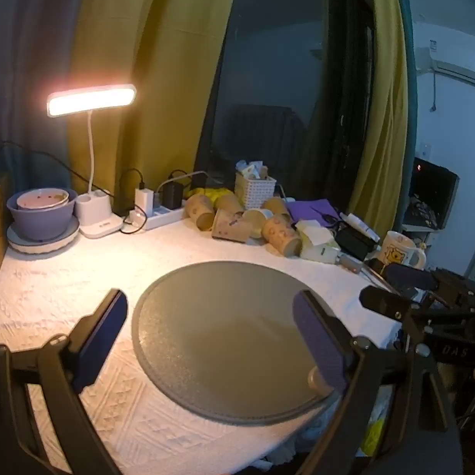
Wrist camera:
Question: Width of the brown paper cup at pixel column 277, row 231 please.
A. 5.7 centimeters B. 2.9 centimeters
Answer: A. 5.7 centimeters

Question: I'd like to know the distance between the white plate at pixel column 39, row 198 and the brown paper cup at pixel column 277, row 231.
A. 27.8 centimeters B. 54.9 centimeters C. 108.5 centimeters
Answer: B. 54.9 centimeters

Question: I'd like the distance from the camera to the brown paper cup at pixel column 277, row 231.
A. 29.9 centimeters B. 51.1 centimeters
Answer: B. 51.1 centimeters

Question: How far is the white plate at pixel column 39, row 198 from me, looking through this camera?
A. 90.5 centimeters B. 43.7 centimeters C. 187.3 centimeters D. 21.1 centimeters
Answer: B. 43.7 centimeters

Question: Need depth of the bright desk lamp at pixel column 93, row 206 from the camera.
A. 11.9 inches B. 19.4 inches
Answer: B. 19.4 inches

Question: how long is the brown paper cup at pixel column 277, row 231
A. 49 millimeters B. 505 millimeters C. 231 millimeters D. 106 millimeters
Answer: D. 106 millimeters

